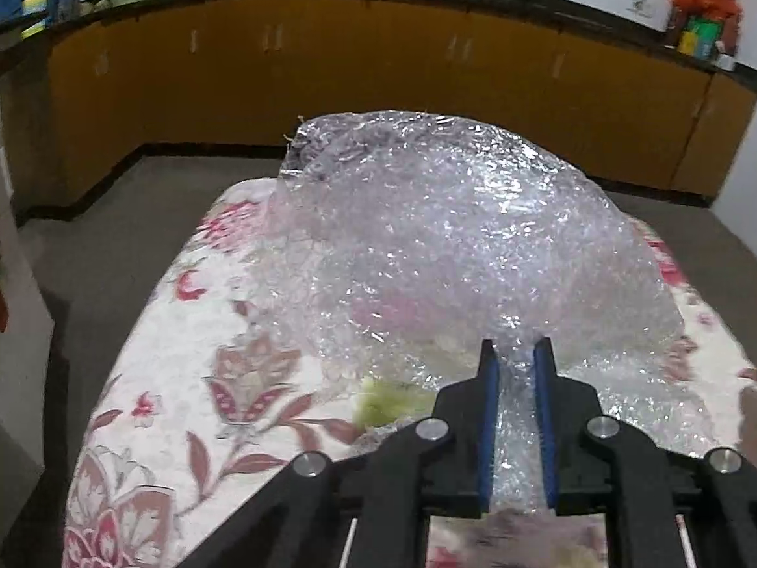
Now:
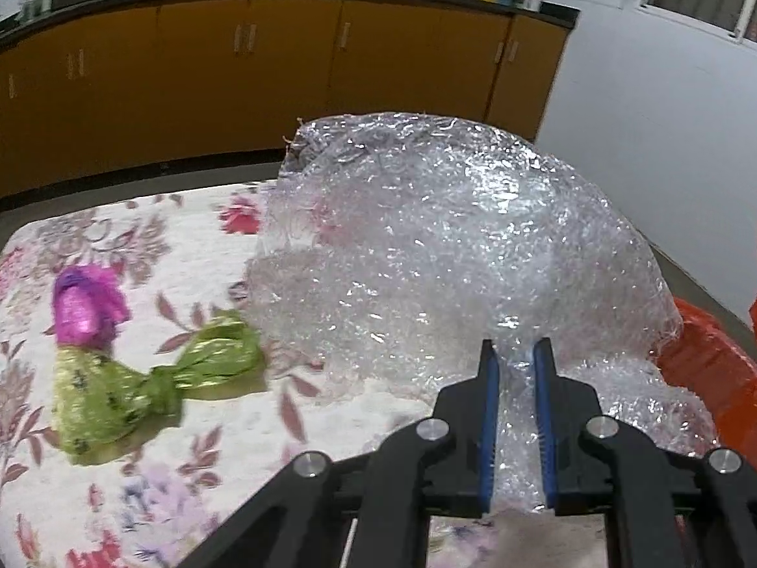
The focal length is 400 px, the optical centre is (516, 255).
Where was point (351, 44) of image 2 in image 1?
[561, 76]
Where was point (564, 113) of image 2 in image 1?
[748, 177]
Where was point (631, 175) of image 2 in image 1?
out of view
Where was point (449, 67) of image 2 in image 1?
[650, 115]
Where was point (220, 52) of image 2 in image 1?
[431, 58]
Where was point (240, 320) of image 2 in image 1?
hidden
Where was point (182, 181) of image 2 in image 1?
hidden
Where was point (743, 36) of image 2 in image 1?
out of view
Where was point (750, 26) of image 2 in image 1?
out of view
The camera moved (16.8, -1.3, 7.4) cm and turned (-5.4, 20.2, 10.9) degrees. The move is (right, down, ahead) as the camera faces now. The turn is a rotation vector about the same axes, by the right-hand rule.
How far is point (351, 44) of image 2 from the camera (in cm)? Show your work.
Same point in image 1: (561, 76)
Lens distortion: too large to triangulate
Depth by eye ≈ 134.0 cm
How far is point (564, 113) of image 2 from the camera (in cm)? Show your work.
Same point in image 1: (748, 177)
Lens distortion: too large to triangulate
Depth by eye ≈ 201.7 cm
